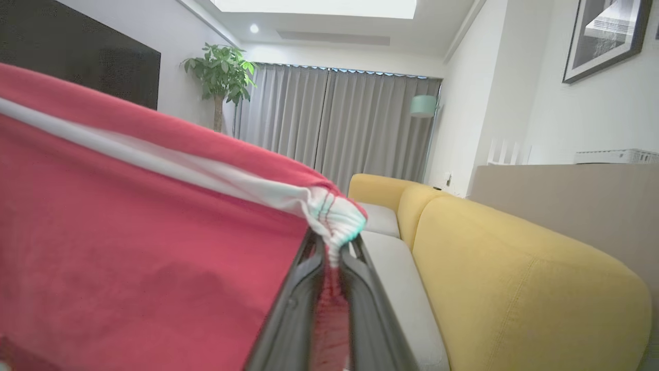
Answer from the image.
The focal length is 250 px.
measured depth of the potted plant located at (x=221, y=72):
3.04 metres.
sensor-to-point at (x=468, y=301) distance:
0.67 metres.
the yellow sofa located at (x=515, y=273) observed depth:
0.53 metres.
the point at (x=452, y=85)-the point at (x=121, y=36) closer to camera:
The point at (x=121, y=36).
